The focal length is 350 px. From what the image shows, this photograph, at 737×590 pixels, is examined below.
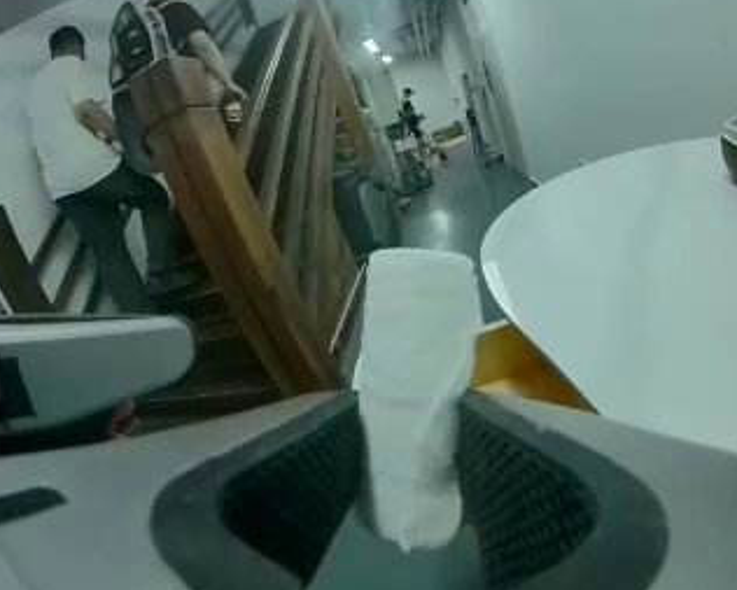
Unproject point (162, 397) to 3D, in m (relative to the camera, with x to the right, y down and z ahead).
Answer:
(-1.021, 0.534, 1.667)

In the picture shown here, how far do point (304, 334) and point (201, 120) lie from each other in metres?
0.694

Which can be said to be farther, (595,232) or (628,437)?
(595,232)

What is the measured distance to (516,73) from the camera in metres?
1.879

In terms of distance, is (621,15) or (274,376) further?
(274,376)

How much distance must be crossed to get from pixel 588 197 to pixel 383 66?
14.717ft

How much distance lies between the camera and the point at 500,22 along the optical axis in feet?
5.765

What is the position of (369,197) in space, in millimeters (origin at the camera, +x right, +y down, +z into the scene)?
(1, -649, 2280)

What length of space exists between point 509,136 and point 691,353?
3.275 meters

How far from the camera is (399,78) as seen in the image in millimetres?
3989

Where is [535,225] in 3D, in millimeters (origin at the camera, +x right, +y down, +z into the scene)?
(209, -83, 405)

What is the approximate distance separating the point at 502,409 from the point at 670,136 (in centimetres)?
104.5

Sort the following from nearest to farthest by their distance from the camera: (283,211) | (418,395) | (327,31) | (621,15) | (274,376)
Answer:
1. (418,395)
2. (621,15)
3. (274,376)
4. (283,211)
5. (327,31)

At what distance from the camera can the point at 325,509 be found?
101 mm

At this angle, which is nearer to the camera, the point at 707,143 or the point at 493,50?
the point at 707,143

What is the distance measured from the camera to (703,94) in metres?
0.485

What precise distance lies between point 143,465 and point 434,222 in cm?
283.3

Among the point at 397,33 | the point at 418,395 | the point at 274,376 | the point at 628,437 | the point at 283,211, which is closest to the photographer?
the point at 628,437

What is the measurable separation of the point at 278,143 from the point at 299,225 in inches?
13.68

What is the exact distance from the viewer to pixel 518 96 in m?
2.059

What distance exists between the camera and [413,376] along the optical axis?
0.355 feet

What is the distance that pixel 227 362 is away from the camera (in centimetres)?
171.4

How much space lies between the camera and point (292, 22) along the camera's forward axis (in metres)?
1.711
